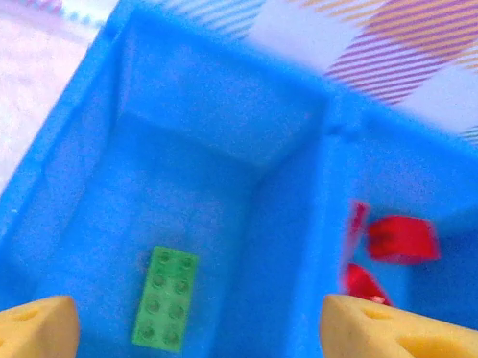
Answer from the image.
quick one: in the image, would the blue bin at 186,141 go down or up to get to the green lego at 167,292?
down
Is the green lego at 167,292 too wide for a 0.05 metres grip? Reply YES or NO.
NO
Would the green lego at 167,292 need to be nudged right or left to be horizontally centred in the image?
right
